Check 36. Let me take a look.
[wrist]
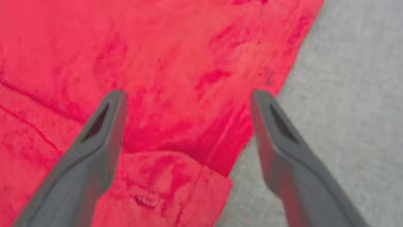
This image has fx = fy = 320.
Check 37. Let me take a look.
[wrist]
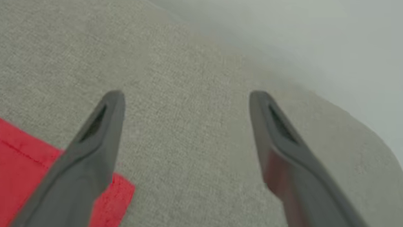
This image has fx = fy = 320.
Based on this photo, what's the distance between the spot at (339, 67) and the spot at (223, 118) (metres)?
0.323

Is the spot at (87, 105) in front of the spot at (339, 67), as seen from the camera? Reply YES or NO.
YES.

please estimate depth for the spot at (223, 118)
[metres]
0.306

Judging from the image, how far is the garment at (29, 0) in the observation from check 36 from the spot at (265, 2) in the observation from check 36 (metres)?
0.162

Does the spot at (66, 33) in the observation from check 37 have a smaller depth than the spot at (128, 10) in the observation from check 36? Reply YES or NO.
NO.

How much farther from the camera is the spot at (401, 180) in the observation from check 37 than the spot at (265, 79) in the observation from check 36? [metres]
0.189

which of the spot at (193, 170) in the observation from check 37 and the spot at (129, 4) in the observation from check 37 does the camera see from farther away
spot at (129, 4) in the observation from check 37

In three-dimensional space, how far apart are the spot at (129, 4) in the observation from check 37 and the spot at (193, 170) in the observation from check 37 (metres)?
0.200

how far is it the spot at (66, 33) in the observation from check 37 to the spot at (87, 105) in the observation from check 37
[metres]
0.080

